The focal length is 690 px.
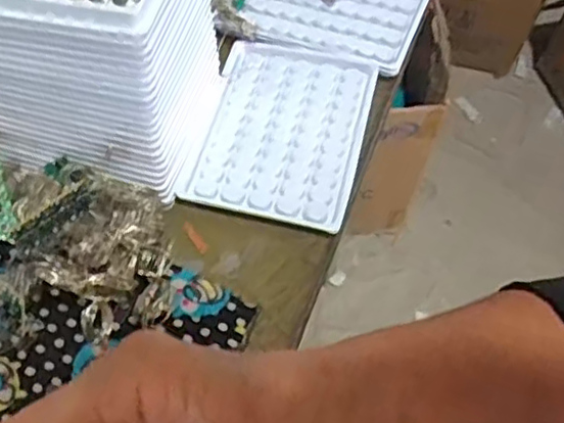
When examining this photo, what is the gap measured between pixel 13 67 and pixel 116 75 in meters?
0.06

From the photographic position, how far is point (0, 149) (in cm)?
38.8

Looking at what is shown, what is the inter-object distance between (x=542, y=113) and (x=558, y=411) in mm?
1169

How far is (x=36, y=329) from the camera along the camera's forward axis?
33.9cm

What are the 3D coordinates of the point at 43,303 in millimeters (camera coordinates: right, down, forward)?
(-125, 49, 349)

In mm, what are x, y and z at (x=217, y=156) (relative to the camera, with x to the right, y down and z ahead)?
(-39, -32, 408)

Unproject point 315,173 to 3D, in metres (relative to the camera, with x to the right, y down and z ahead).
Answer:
(0.018, -0.022, 0.404)

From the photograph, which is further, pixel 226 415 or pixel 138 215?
pixel 138 215

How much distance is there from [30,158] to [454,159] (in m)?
1.06

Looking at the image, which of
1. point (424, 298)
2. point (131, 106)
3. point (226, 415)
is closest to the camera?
point (226, 415)

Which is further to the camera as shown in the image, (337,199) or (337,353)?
(337,199)

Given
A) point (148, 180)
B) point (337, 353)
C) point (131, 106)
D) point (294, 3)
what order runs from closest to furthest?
1. point (337, 353)
2. point (131, 106)
3. point (148, 180)
4. point (294, 3)

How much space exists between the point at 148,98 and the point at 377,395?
174mm

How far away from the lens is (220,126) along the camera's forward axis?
1.378 ft

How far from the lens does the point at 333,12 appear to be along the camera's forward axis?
1.564ft

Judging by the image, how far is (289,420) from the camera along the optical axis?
0.23 m

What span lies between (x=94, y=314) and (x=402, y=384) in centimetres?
16.2

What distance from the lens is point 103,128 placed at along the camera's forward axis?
1.158ft

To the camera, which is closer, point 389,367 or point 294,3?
point 389,367

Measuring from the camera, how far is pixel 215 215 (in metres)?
0.39

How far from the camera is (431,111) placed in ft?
3.22

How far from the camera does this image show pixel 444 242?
123.1cm

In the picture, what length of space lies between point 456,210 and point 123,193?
981 millimetres
